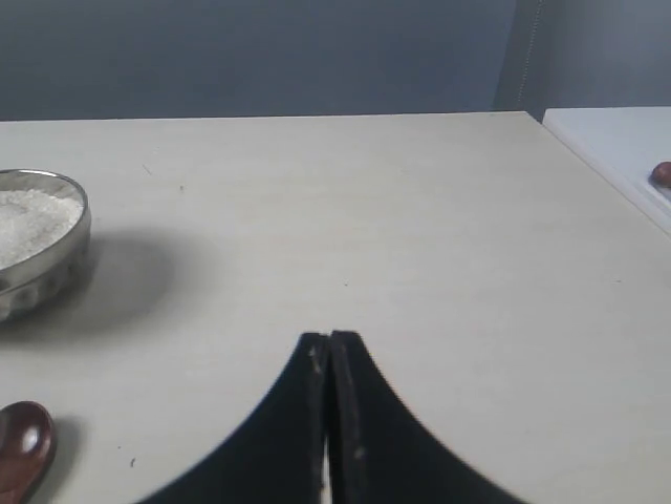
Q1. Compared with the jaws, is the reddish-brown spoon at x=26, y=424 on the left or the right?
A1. Confirmed: left.

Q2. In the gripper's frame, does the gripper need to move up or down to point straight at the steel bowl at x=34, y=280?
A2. Move the gripper down.

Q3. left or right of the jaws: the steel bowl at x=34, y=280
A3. Left, judging by the image.

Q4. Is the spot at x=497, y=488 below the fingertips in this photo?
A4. Yes.

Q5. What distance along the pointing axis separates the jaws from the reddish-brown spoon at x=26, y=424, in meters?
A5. Around 0.13 m to go.

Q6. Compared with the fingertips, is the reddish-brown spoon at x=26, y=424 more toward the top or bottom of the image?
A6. The reddish-brown spoon at x=26, y=424 is closer to the bottom edge than the fingertips.

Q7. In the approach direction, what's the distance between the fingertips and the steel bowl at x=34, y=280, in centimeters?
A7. It's 19 cm.

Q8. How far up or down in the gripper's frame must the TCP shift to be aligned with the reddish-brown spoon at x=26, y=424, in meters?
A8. Shift 0.12 m down.

